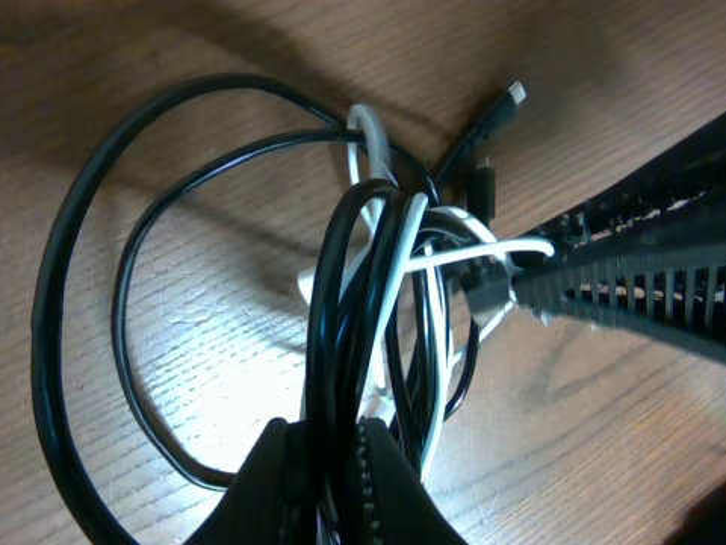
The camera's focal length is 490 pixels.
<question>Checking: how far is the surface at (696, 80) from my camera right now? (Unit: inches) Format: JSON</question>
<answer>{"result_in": 10.0}</answer>
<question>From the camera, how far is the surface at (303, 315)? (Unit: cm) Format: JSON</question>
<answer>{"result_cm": 19.7}</answer>
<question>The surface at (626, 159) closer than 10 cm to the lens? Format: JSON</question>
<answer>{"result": false}</answer>
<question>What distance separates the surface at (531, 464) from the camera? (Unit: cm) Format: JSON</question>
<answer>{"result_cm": 26.3}</answer>
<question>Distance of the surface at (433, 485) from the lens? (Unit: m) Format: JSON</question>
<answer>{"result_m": 0.240}</answer>
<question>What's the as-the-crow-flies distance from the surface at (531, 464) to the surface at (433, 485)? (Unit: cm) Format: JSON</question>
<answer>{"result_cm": 5.9}</answer>
